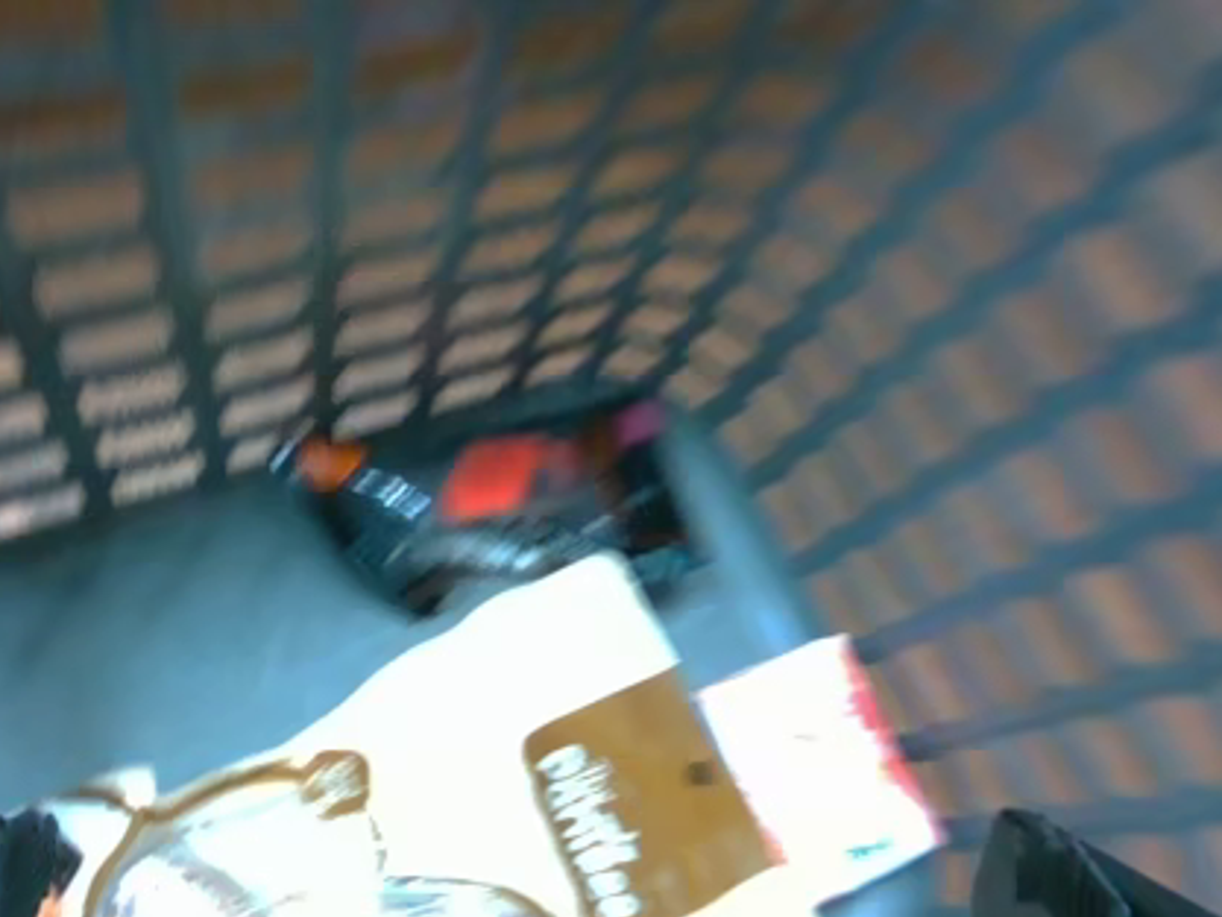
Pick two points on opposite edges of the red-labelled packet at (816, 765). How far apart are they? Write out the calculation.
Real size ≈ 7.8 cm
Opposite edges: (768, 663), (870, 880)
Size in pixels = √((870 - 768)² + (880 - 663)²) = 240 px
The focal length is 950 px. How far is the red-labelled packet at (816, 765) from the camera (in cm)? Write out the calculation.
Distance from the camera = focal length · real size / size in pixels = 950 · 7.8 / 240 = 30.9 cm
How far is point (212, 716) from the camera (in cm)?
29.2
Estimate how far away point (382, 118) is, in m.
0.205
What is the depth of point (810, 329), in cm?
30.1
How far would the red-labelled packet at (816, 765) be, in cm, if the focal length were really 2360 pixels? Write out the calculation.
Distance from the camera = focal length · real size / size in pixels = 2360 · 7.8 / 240 = 76.7 cm
